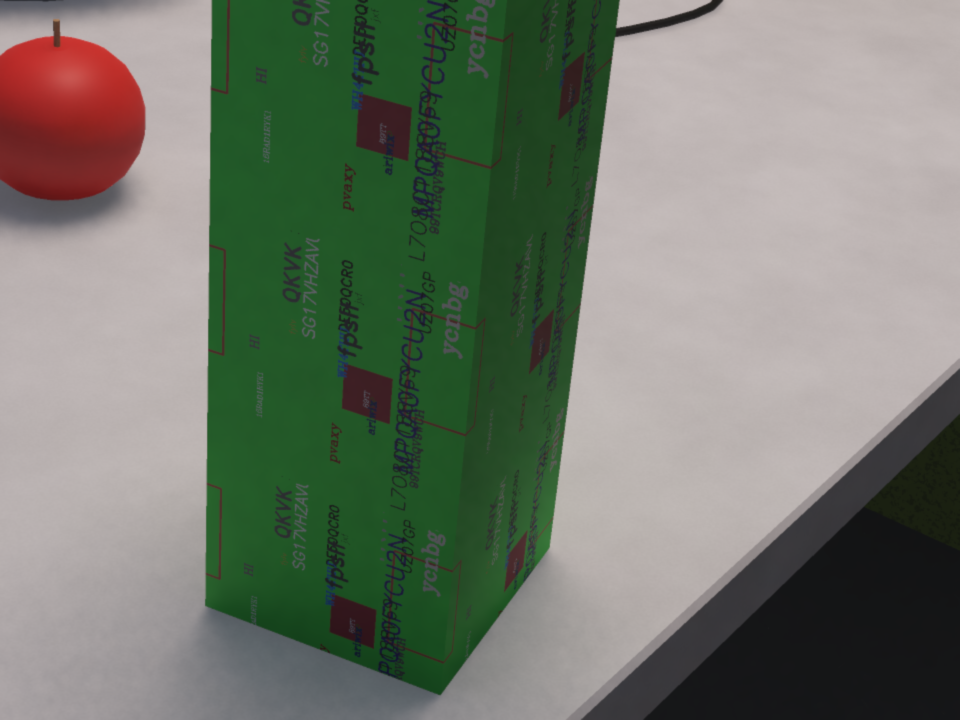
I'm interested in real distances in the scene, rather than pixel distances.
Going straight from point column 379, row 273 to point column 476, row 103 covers 5.5 cm.
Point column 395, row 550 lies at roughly 50.8 cm from the camera.
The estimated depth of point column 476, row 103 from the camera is 43.6 cm.
